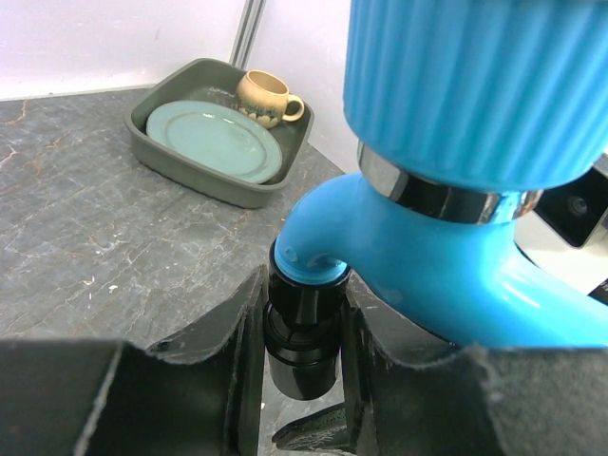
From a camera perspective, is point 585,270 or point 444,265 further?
point 585,270

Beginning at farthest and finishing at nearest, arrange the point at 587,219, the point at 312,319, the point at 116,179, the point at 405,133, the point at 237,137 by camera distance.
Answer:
the point at 237,137 → the point at 116,179 → the point at 587,219 → the point at 312,319 → the point at 405,133

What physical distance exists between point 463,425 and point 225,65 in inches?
32.06

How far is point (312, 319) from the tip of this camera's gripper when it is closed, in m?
0.058

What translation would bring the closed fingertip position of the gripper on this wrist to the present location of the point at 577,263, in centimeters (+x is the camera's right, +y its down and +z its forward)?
(12.1, -0.3, 1.5)

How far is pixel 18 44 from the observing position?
52.1cm

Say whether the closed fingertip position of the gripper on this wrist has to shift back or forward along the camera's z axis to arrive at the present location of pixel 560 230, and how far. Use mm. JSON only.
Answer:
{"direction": "forward", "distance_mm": 21}

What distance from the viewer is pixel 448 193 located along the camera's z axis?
0.216 feet

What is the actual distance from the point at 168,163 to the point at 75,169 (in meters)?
0.118

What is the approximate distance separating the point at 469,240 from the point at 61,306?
41.3 centimetres

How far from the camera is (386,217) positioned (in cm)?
7.7

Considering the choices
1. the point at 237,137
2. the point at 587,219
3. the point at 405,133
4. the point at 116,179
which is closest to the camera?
the point at 405,133

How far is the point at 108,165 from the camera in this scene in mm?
519

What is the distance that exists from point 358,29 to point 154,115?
593mm

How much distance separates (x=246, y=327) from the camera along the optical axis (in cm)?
9.1

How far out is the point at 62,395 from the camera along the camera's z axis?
0.104ft

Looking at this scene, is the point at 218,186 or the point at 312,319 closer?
the point at 312,319

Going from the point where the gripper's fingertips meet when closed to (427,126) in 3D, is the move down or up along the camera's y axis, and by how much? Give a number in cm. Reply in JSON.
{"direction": "up", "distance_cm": 3.6}

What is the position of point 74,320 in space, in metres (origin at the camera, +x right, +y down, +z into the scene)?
(-0.231, 0.090, 0.362)

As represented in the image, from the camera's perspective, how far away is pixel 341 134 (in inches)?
31.08

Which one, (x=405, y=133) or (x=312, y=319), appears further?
(x=312, y=319)

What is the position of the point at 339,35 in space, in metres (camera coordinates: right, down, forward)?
(0.058, -0.375, 0.716)

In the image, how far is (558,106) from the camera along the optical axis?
0.054 metres

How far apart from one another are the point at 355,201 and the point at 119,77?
73.5cm

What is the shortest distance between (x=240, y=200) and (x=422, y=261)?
1.605 feet

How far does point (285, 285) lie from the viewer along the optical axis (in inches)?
4.18

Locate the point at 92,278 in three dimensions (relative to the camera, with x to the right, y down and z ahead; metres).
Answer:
(-0.234, 0.054, 0.399)
